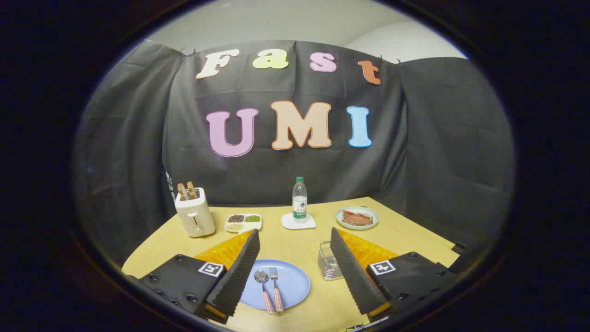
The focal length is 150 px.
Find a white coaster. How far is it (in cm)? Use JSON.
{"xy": [292, 224], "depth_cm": 61.0}
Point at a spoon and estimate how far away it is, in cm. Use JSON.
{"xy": [261, 277], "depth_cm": 30.1}
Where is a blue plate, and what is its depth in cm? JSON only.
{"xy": [293, 285], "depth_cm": 28.1}
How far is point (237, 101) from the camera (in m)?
0.72
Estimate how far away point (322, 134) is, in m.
0.82
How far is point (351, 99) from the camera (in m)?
0.82
